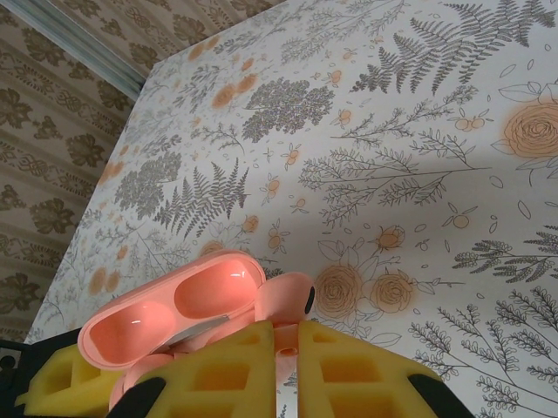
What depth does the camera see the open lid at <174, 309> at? roughly 0.106 m
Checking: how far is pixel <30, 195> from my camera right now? roughly 0.593 m
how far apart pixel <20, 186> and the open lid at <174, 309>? roughly 0.638 m
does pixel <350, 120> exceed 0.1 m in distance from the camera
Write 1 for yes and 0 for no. 1
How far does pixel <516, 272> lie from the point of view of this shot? roughly 0.193 m
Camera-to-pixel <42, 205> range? roughly 0.607 m
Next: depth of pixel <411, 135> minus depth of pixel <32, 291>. roughly -0.319 m
